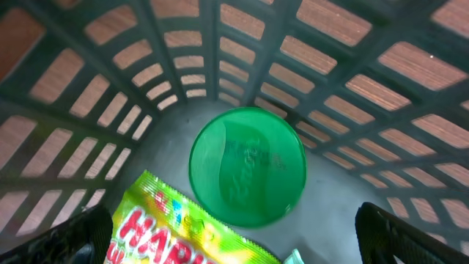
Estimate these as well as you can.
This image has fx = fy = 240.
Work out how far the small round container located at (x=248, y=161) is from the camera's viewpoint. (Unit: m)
That's 0.131 m.
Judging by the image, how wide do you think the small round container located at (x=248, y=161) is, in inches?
Something like 2.5 in.
